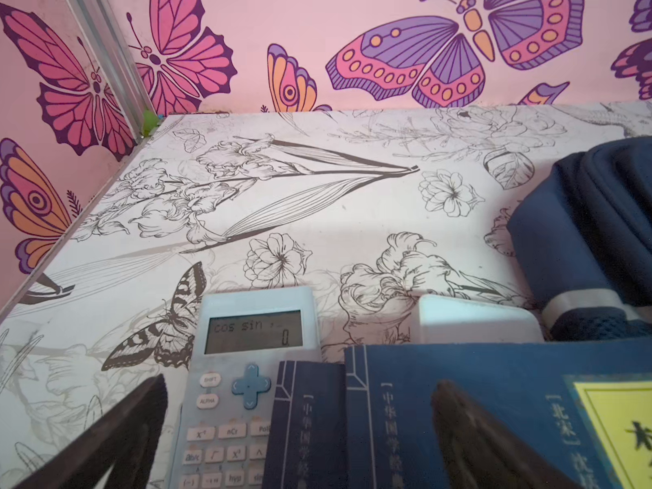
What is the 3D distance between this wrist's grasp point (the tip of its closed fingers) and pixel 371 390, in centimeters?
4.5

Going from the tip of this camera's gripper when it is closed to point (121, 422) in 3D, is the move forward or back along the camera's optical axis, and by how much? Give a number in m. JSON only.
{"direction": "back", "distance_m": 0.032}

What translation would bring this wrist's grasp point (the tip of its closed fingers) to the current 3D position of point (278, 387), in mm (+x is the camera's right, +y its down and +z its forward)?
(-15, 19, 42)

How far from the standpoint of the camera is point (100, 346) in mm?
171

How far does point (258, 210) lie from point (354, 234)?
9.3cm

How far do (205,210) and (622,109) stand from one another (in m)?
0.511

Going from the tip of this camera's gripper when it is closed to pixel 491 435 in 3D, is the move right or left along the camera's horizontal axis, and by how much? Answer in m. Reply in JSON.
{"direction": "right", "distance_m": 0.054}

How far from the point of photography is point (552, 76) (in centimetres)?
38.3

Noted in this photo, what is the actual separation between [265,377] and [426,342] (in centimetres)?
9.1

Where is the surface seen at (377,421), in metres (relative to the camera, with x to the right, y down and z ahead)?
(0.021, 0.071, 0.121)

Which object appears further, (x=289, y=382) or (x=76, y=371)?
(x=76, y=371)

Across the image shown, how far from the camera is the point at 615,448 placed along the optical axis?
0.104 meters

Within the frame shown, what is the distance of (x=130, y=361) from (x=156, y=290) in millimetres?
51

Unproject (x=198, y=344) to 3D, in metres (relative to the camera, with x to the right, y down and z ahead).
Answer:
(-0.078, 0.057, 0.161)

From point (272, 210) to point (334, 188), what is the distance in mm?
66

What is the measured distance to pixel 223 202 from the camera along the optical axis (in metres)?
0.262

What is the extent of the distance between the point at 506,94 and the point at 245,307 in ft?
1.438

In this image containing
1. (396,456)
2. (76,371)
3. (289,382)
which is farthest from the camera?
(76,371)

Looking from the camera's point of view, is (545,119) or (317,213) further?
(545,119)

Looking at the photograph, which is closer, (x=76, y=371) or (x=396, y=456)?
(x=396, y=456)

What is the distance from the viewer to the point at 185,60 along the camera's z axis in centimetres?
36.0

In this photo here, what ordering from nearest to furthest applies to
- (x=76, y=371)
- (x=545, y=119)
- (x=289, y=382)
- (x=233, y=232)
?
(x=289, y=382) < (x=76, y=371) < (x=233, y=232) < (x=545, y=119)

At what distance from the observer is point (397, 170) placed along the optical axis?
0.294m

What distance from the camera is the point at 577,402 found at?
113 mm

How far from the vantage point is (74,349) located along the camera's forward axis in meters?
0.170

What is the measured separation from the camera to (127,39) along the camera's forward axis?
34.1 cm

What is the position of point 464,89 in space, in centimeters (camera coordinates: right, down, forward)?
(18.6, -20.0, 39.1)
